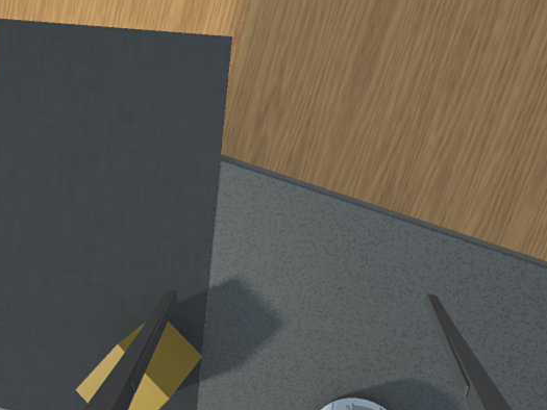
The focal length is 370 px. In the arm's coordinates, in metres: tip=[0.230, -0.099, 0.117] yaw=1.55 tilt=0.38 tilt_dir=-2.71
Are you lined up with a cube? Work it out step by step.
Cube: at (156, 378)
Where the gripper would land: (332, 224)
Error right in the picture ~ -0.131 m
Error up in the picture ~ -0.118 m
Picture right, in the arm's axes = (cos(yaw), sin(yaw)) = (cos(1.55), sin(1.55)) = (0.021, 1.000)
Picture up, in the arm's axes = (-sin(yaw), cos(yaw)) = (-1.000, 0.021)
Move = error right * picture right + error up * picture up = -0.131 * (0.021, 1.000) + (-0.118) * (-1.000, 0.021) = (0.115, -0.133) m
Target = tip + move = (0.230, -0.099) + (0.115, -0.133) = (0.345, -0.232) m
Length of the move = sqrt(0.115**2 + (-0.133)**2) = 0.176 m
Lined up (within 0.02 m)? 0.176 >= 0.02, so no
